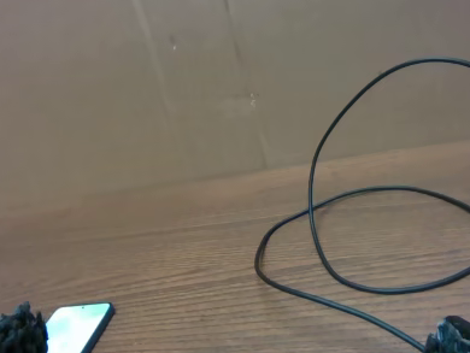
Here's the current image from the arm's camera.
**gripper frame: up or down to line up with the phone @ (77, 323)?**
In the tool frame, pointing straight at the phone @ (77, 323) requires the gripper to move down.

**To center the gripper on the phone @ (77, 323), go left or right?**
Aligning the TCP with the phone @ (77, 323) requires a shift to the left.

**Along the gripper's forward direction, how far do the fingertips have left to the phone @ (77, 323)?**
Projected onto the approach axis, the distance from the fingertips to the phone @ (77, 323) comes to 0.238 m.

